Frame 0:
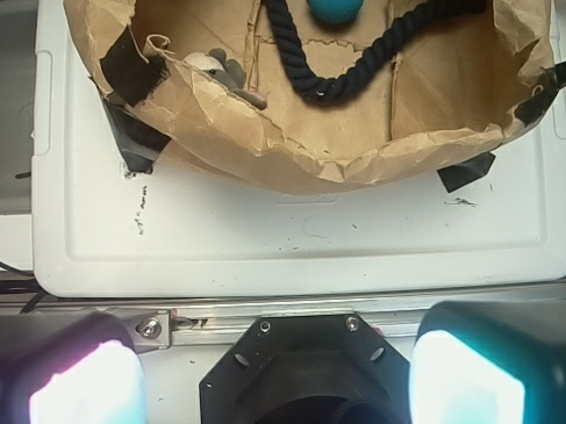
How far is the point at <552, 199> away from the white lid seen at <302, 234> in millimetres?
191 mm
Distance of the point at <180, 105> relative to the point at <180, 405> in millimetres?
230 mm
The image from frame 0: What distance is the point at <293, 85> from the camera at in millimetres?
279 mm
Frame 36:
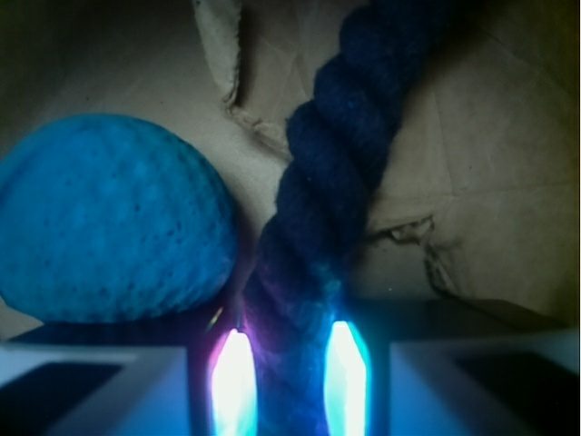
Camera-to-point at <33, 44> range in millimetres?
64 mm
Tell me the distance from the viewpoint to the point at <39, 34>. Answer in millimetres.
64 mm
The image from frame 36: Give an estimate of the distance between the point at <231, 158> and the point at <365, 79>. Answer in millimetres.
31 mm
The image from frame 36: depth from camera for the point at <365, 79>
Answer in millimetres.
54 mm
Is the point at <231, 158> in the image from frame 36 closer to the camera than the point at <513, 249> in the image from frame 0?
yep
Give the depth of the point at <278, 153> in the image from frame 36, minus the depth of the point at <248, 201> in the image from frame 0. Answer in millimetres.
-218 mm
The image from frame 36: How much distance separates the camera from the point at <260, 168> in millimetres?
66 mm
